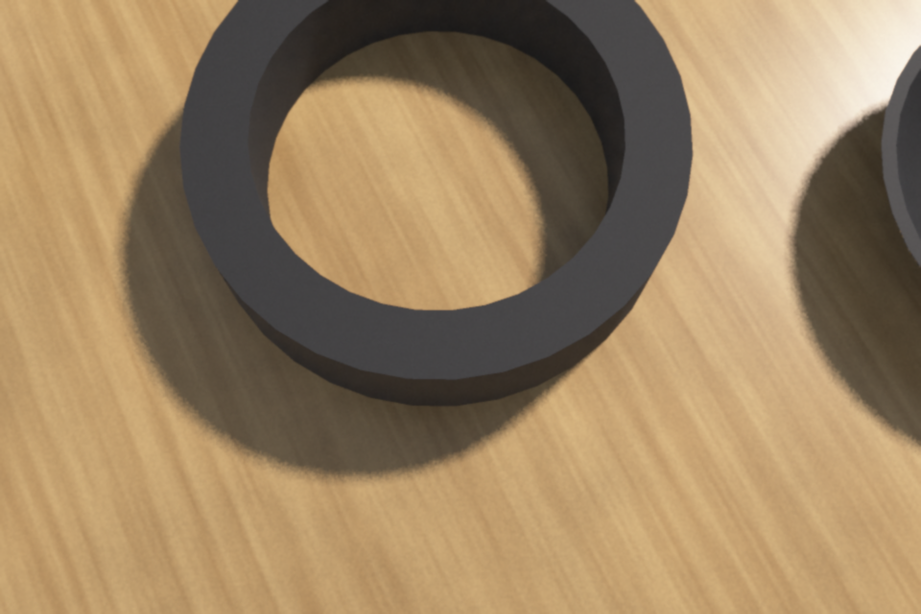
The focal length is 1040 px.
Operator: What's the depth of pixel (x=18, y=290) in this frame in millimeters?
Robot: 224 mm
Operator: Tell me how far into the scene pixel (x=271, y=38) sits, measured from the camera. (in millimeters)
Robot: 216 mm
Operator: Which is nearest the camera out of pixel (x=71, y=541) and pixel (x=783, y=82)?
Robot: pixel (x=71, y=541)
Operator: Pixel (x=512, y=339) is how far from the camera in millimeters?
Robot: 197 mm
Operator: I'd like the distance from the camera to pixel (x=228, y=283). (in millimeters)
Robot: 201 mm
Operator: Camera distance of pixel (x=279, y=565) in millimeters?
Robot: 208 mm
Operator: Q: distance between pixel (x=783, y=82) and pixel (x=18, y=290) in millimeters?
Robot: 177 mm
